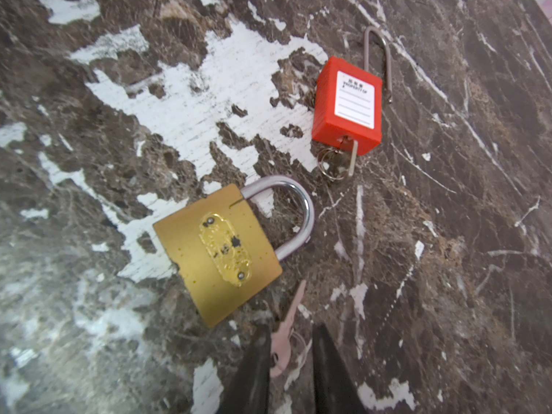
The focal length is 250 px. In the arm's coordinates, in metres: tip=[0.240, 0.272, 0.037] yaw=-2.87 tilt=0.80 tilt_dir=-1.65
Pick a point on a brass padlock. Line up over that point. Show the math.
Brass padlock: at (214, 239)
Going straight down, the gripper lands at: (267, 322)
Offset right in the image ≈ -0.029 m
Offset up in the image ≈ 0.035 m
Image right, in the arm's axes = (cos(yaw), sin(yaw)) = (cos(-2.87), sin(-2.87)) = (-0.963, -0.268)
Image up, in the arm's axes = (-sin(yaw), cos(yaw)) = (0.268, -0.963)
Move = offset right · image right + offset up · image up = -0.029 · (-0.963, -0.268) + 0.035 · (0.268, -0.963) = (0.037, -0.026) m
Goal = tip + move = (0.240, 0.272) + (0.037, -0.026) = (0.277, 0.246) m
Length of the move = √(0.037² + (-0.026)²) = 0.045 m
Lined up to begin with (within 0.02 m)? 0.045 ≥ 0.02, so no
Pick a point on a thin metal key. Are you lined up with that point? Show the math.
Thin metal key: at (282, 335)
Going straight down, the gripper lands at: (267, 322)
Offset right in the image ≈ 0.008 m
Offset up in the image ≈ -0.006 m
Image right, in the arm's axes = (cos(yaw), sin(yaw)) = (cos(-2.87), sin(-2.87)) = (-0.963, -0.268)
Image up, in the arm's axes = (-sin(yaw), cos(yaw)) = (0.268, -0.963)
Move = offset right · image right + offset up · image up = 0.008 · (-0.963, -0.268) + (-0.006) · (0.268, -0.963) = (-0.009, 0.004) m
Goal = tip + move = (0.240, 0.272) + (-0.009, 0.004) = (0.231, 0.276) m
Length of the move = √((-0.009)² + 0.004²) = 0.010 m
Lined up (within 0.02 m)? 0.010 < 0.02, so yes
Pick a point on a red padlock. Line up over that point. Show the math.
Red padlock: at (349, 89)
Going straight down, the gripper lands at: (267, 322)
Offset right in the image ≈ 0.043 m
Offset up in the image ≈ 0.122 m
Image right, in the arm's axes = (cos(yaw), sin(yaw)) = (cos(-2.87), sin(-2.87)) = (-0.963, -0.268)
Image up, in the arm's axes = (-sin(yaw), cos(yaw)) = (0.268, -0.963)
Move = offset right · image right + offset up · image up = 0.043 · (-0.963, -0.268) + 0.122 · (0.268, -0.963) = (-0.009, -0.129) m
Goal = tip + move = (0.240, 0.272) + (-0.009, -0.129) = (0.231, 0.143) m
Length of the move = √((-0.009)² + (-0.129)²) = 0.129 m
Lined up to begin with (within 0.02 m)? 0.129 ≥ 0.02, so no
